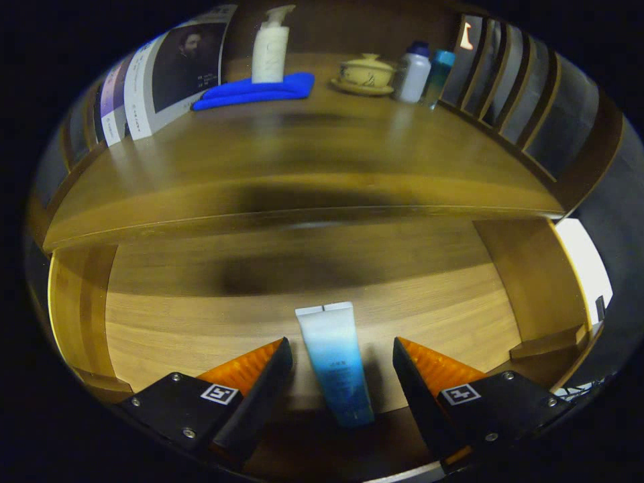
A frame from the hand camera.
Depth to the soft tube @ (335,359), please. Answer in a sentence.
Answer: The camera is separated from the soft tube @ (335,359) by 13.1 centimeters.
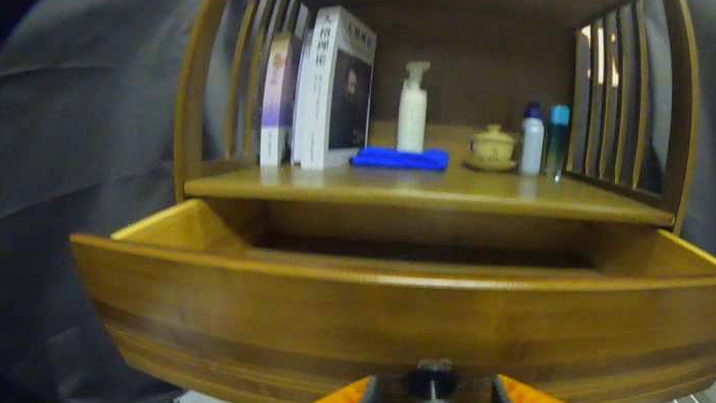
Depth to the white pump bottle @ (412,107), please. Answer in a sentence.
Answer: The camera is separated from the white pump bottle @ (412,107) by 52.3 centimeters.
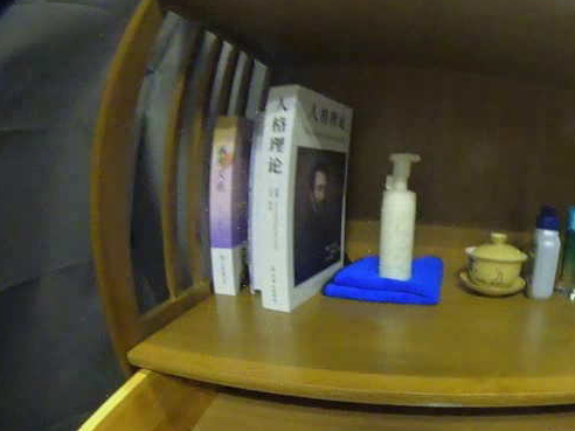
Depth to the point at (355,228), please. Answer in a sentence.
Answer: The camera is separated from the point at (355,228) by 59.8 centimeters.
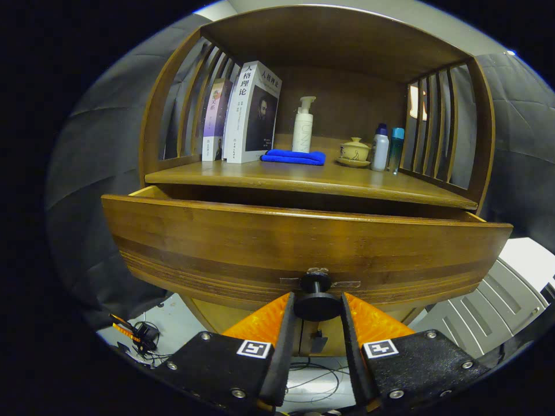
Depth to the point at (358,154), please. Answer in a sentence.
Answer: The camera is separated from the point at (358,154) by 40.0 centimeters.
